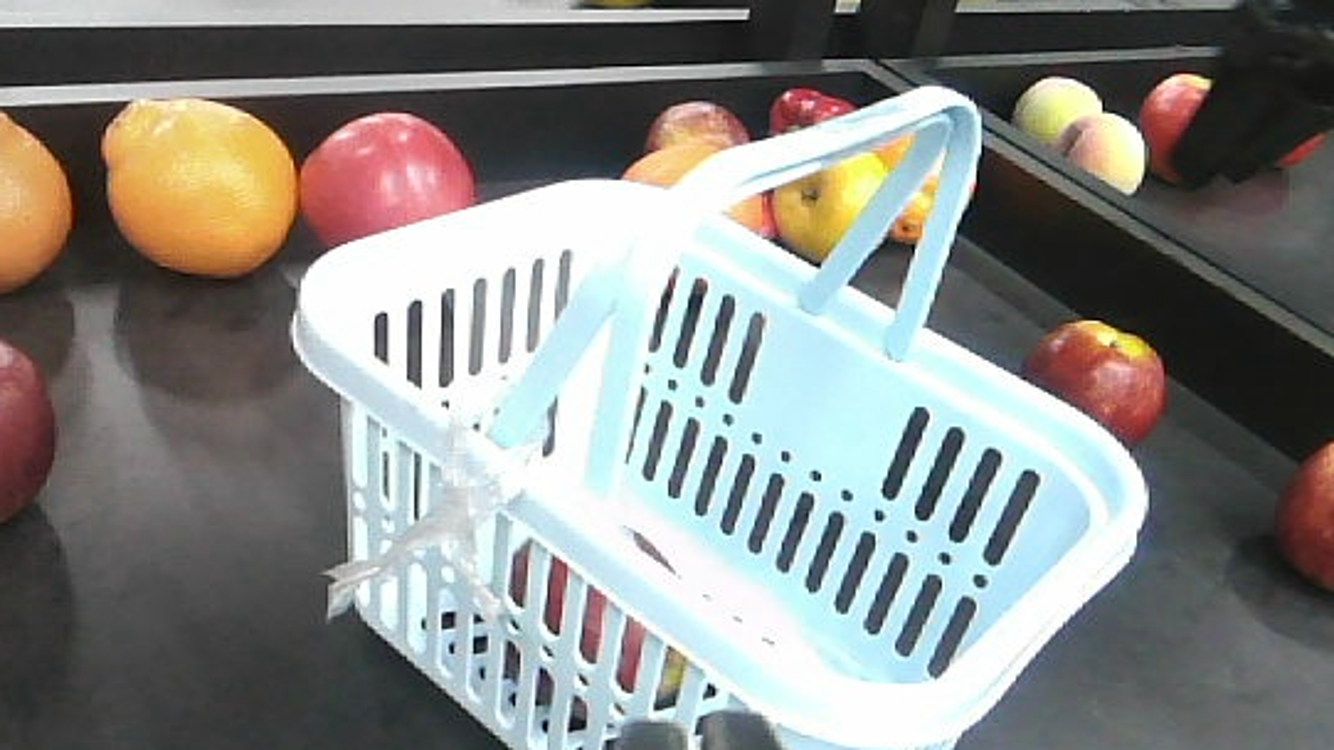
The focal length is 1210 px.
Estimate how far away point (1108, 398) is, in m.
0.66
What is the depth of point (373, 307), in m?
0.45
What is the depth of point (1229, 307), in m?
0.78
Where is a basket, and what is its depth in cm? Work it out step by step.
Pixel: (1019, 534)
Edge pixels: (335, 614), (1089, 417)
Size in pixels = √((1089 - 335)² + (614 - 417)²) = 779 px
Actual size ≈ 31.0 cm
Distance = focal length · actual size / size in pixels = 1210 · 31.0 / 779 = 48.2 cm
